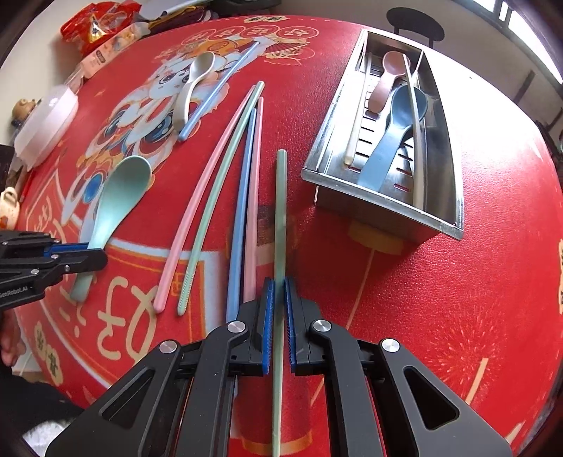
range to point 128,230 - 15.3 centimetres
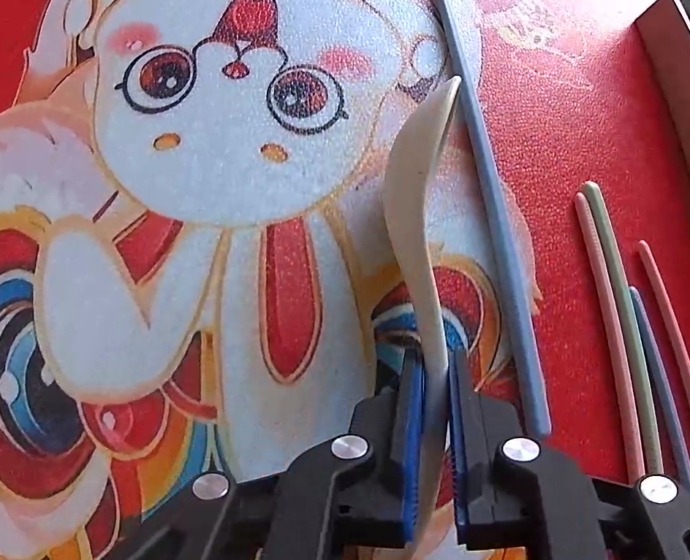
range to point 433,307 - 11.8 centimetres
